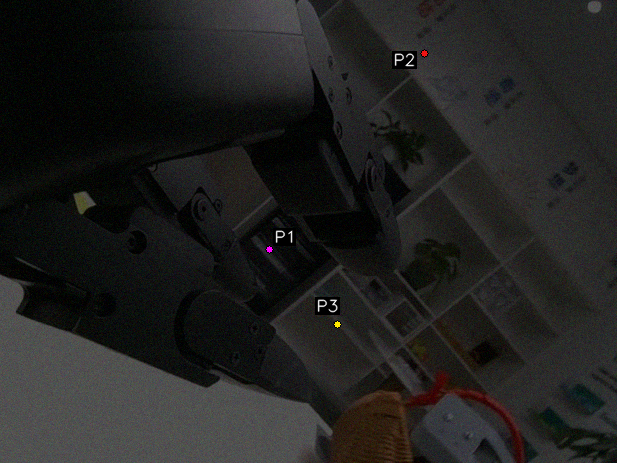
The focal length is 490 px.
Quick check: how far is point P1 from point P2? 1.77 m
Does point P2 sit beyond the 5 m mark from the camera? no
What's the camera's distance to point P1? 3.67 m
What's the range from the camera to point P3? 3.67 m
